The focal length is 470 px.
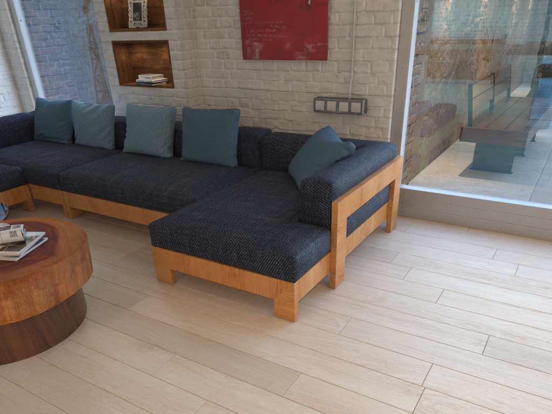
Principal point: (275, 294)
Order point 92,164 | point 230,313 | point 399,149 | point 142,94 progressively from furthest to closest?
point 142,94 → point 92,164 → point 399,149 → point 230,313

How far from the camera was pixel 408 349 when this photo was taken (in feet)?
7.45

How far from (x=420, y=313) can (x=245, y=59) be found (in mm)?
2548

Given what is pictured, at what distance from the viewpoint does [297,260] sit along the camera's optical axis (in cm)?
234

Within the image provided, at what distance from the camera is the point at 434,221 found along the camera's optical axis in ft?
11.9

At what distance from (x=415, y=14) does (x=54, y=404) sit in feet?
10.4

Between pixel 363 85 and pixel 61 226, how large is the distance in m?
2.29

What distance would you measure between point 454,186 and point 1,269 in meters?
2.98

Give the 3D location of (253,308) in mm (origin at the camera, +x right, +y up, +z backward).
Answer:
(-129, -76, -2641)

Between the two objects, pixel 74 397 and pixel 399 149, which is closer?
pixel 74 397

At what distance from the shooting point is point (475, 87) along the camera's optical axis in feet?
10.2

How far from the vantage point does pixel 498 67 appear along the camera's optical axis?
3.00 metres

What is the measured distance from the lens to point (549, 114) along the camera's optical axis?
9.76ft

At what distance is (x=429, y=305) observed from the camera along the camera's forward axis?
2.59m

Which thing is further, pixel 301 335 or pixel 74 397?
pixel 301 335

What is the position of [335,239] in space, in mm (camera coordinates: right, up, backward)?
(330, 307, -2626)

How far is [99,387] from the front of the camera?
2.11m

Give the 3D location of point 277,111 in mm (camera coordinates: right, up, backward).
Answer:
(15, 1503, -3854)

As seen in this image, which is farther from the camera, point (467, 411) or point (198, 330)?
point (198, 330)

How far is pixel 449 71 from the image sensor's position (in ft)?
10.4

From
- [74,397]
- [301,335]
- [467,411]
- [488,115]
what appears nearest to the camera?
[467,411]

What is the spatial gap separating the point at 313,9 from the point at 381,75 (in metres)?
0.67

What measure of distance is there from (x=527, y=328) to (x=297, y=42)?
2564 millimetres
